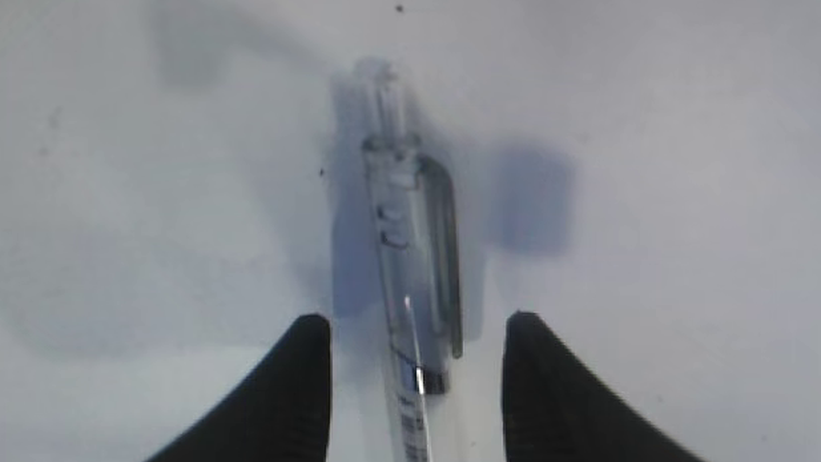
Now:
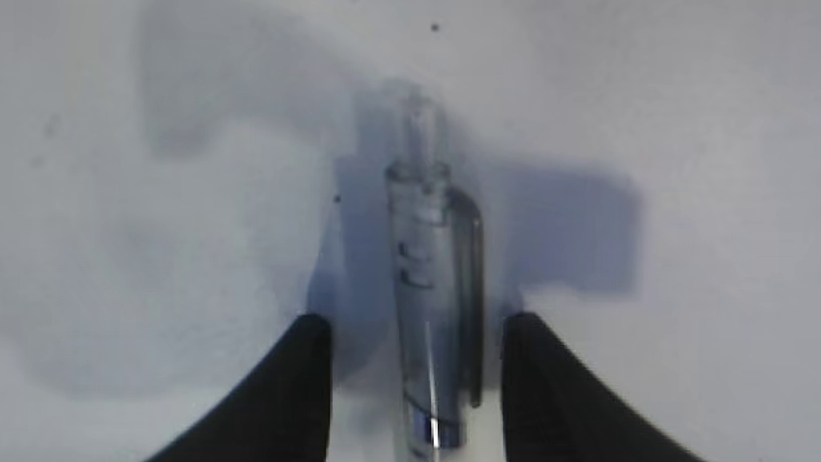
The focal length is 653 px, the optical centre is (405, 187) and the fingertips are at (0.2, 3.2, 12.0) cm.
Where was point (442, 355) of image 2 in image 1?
[422, 308]
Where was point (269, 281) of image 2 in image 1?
[266, 248]
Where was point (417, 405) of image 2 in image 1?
[403, 356]
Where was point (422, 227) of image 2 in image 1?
[397, 191]
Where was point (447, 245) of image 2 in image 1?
[421, 206]
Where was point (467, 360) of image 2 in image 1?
[446, 313]
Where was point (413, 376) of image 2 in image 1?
[398, 329]
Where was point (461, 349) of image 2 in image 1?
[439, 302]
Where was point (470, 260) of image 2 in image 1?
[443, 217]
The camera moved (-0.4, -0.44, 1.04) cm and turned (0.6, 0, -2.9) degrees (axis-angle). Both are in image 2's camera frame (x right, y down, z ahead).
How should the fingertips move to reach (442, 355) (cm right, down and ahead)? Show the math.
Match in image 1: (422, 308)
Lens distortion: small
Corrected for the turn = (422, 308) rotated by (-0.6, 0, 2.9) degrees = (416, 316)
Shift in y = 316 - 355 = -39 px
Pixels from centre = 316 - 187 = 129 px
Depth = (focal length × move down - pixels from centre × move ahead) / shift = (653 × (-0.44) - 129 × 1.04) / (-39) = (-287.32 - 134.16) / (-39) = -421.48 / (-39) = 10.8 cm
Right of the camera = (x - centre x) × depth / focal length = (442 - 405) × 10.8 / 653 = 0.6 cm
Down from the camera = (y - centre y) × depth / focal length = (355 - 187) × 10.8 / 653 = 2.8 cm
Offset = (right, down, depth) - fingertips = (0.6, 2.8, 10.8) - (0.2, 3.2, 12.0) = (0.4, -0.4, -1.2) cm
Would the fingertips close on that exact spot? yes
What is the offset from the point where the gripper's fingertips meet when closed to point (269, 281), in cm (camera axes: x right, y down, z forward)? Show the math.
Match in image 1: (266, 248)
Lens distortion: small
Corrected for the turn = (266, 248) rotated by (-0.6, 0, 2.9) degrees = (263, 248)
Shift in y = 248 - 281 = -33 px
Pixels from centre = 248 - 187 = 61 px
Depth = (focal length × move down - pixels from centre × move ahead) / shift = (653 × (-0.44) - 61 × 1.04) / (-33) = (-287.32 - 63.44) / (-33) = -350.76 / (-33) = 10.6 cm
Right of the camera = (x - centre x) × depth / focal length = (269 - 405) × 10.6 / 653 = -2.2 cm
Down from the camera = (y - centre y) × depth / focal length = (281 - 187) × 10.6 / 653 = 1.5 cm
Offset = (right, down, depth) - fingertips = (-2.2, 1.5, 10.6) - (0.2, 3.2, 12.0) = (-2.4, -1.7, -1.4) cm
Would the fingertips close on that exact spot? no
